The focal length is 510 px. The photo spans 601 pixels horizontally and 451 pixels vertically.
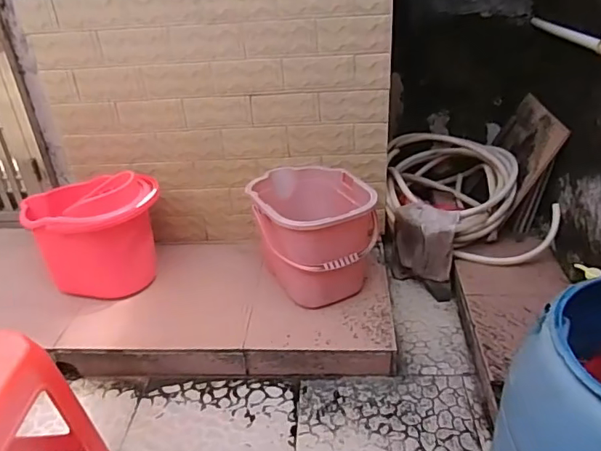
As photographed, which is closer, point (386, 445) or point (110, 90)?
point (386, 445)

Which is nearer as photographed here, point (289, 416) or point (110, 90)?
point (289, 416)

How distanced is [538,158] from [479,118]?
338mm

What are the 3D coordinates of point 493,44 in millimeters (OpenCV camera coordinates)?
(599, -562, 1583)

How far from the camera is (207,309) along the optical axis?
139.8 cm

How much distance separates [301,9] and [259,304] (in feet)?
2.55

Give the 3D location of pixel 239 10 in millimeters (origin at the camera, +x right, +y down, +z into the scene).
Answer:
(-156, -550, 1308)

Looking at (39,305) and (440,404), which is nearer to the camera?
(440,404)

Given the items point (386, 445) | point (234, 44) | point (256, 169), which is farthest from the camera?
point (256, 169)

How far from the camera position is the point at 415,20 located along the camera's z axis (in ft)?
5.52

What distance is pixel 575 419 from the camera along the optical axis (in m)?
0.58

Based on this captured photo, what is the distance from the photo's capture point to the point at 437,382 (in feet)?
4.07

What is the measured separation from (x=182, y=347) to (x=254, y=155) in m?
0.58

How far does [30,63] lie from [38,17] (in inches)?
8.96

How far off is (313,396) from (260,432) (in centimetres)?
15.6

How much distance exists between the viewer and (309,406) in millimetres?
1201

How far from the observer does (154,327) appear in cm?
136.4

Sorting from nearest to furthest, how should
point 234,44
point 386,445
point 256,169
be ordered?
1. point 386,445
2. point 234,44
3. point 256,169

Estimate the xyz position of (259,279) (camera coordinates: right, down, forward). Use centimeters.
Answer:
(-11.6, 15.5, 146.1)

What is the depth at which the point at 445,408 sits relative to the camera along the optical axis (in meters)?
1.18

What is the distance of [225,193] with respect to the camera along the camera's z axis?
62.17 inches

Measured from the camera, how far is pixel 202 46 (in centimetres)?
135.8

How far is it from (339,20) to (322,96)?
207mm
